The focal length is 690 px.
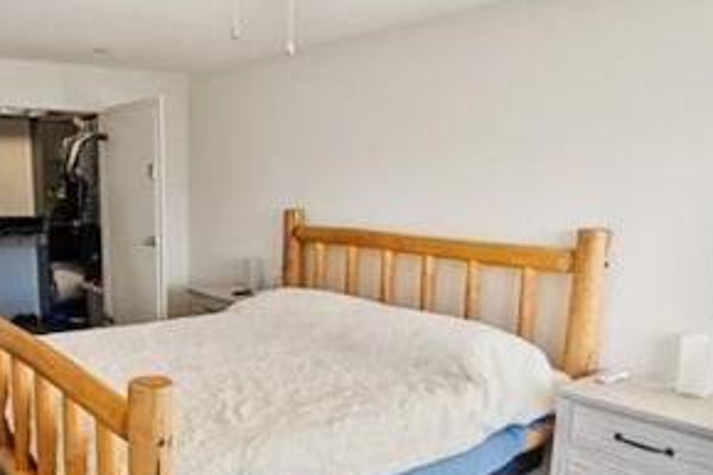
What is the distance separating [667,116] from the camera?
9.86 feet

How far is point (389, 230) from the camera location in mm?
3952

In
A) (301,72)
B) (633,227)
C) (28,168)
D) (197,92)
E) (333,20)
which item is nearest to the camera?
(633,227)

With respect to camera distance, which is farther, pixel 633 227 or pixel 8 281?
pixel 8 281

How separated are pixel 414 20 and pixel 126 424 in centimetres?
273

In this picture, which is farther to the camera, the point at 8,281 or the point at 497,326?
the point at 8,281

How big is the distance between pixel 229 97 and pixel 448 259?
231cm

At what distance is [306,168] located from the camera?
14.7ft

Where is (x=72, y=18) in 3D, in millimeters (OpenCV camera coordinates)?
(-1424, -1084, 3410)

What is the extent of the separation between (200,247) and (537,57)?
2.99 m

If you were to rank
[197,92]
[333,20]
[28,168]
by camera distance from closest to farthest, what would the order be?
1. [333,20]
2. [197,92]
3. [28,168]

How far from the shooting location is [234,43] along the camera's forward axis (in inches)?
166

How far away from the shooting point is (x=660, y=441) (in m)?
2.58

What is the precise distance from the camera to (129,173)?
4.69 metres

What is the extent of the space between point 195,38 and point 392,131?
4.08 feet

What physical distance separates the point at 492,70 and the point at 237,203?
2186 mm

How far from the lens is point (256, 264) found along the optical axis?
4.77 m

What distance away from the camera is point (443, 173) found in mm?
3717

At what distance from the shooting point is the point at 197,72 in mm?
5357

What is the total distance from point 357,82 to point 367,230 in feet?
2.75

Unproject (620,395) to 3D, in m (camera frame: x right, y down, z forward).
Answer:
(0.97, 0.61, 2.78)

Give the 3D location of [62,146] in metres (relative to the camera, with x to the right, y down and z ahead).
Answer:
(-2.92, -0.90, 6.61)

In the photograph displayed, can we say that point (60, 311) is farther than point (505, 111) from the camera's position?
Yes
